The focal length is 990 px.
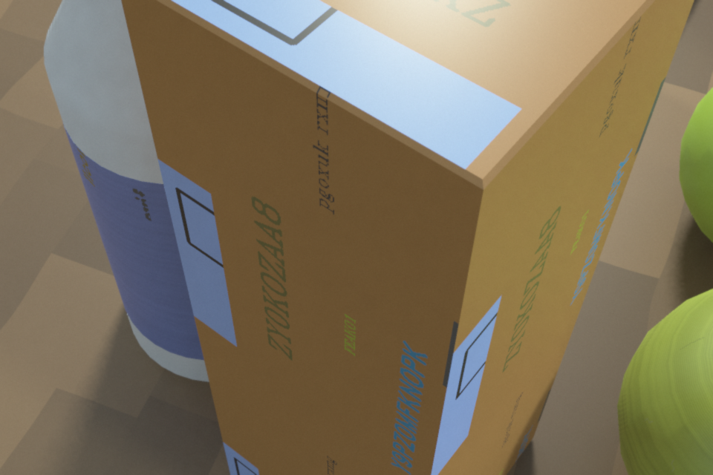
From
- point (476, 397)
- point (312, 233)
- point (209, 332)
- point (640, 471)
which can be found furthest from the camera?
point (640, 471)

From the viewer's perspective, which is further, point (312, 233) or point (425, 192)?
point (312, 233)

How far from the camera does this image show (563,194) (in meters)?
0.17

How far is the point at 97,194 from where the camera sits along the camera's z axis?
0.26 meters

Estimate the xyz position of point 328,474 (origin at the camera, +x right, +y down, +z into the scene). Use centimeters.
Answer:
(-0.7, 5.9, 24.7)

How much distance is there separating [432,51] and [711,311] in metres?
0.16

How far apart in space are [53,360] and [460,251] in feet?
0.75

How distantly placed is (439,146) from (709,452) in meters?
0.16

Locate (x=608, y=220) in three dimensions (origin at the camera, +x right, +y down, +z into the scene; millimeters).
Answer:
(56, -4, 220)

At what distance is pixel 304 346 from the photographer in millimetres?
202

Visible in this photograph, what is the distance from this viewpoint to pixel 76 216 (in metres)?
0.37

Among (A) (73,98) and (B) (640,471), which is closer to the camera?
(A) (73,98)

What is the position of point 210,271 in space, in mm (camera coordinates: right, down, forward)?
(-31, 7, 207)

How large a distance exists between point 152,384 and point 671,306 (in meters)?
0.18

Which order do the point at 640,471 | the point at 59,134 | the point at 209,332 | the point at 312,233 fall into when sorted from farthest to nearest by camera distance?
1. the point at 59,134
2. the point at 640,471
3. the point at 209,332
4. the point at 312,233

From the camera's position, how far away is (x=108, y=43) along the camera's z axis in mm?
225

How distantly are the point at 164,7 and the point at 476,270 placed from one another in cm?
6.1

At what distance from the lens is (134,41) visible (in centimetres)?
16.2

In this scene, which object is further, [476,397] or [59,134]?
[59,134]

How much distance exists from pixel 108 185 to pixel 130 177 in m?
0.01

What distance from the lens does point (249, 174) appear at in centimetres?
16.7

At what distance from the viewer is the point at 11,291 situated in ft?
1.15

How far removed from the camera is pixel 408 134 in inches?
5.22
